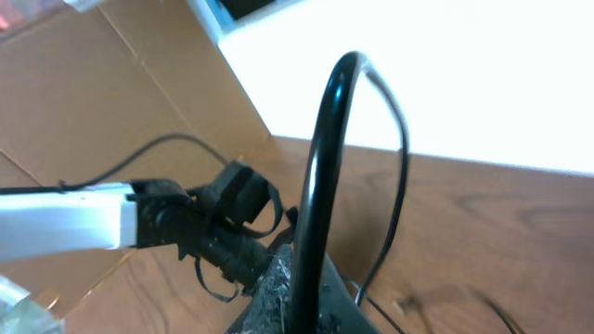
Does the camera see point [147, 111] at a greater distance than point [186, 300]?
yep
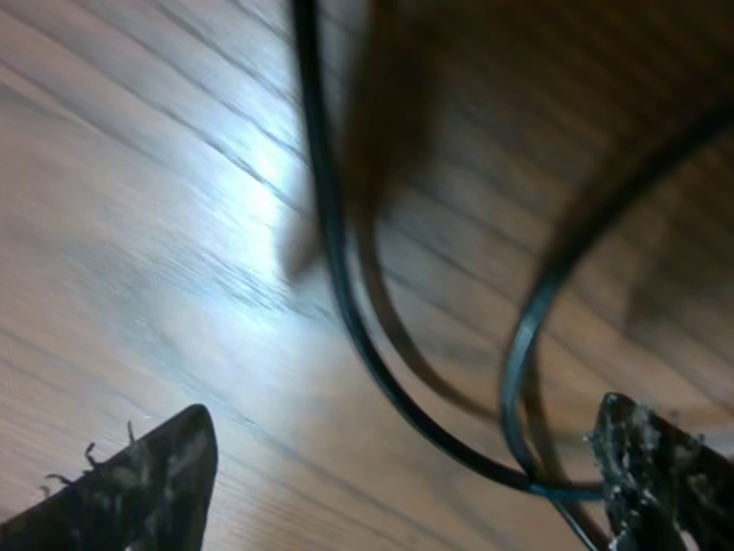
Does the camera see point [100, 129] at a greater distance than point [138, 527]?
yep
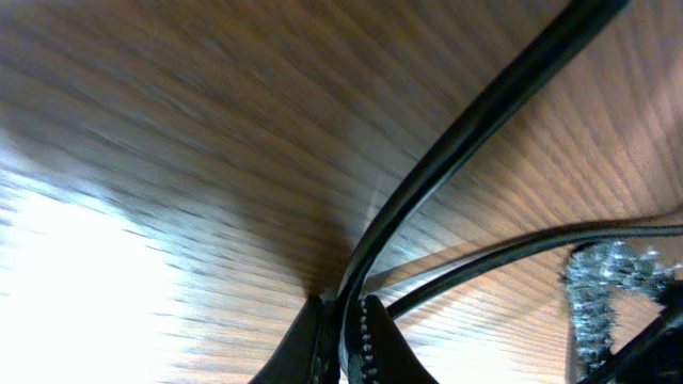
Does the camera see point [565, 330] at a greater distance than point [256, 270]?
yep
